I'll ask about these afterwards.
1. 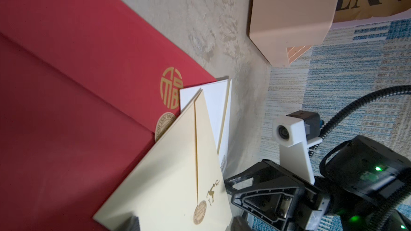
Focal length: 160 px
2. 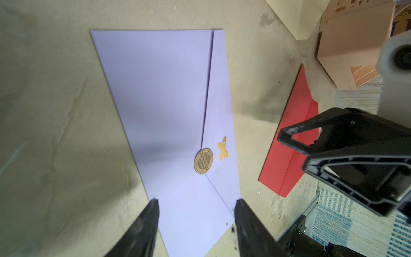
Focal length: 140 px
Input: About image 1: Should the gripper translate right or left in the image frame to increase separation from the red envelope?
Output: Right.
